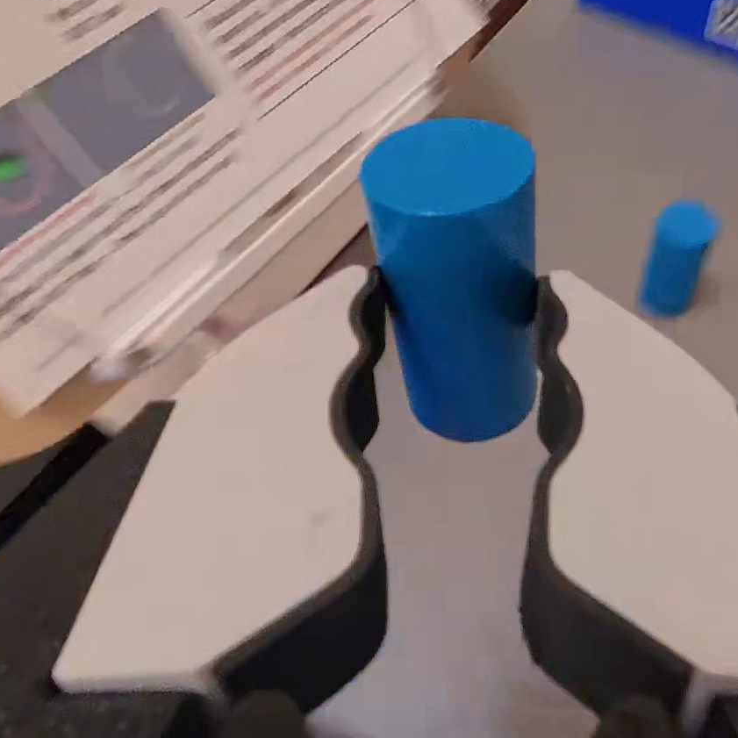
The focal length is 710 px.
Q: Next: the spot at (186, 511) or the blue cylinder at (447, 225), which is closer to the camera?
A: spot at (186, 511)
Q: Next: the spot at (352, 621) or the spot at (188, 355), which is closer to the camera?
A: spot at (352, 621)
Q: Next: the spot at (175, 10) or the spot at (425, 564), which is closer to the camera?
A: spot at (175, 10)
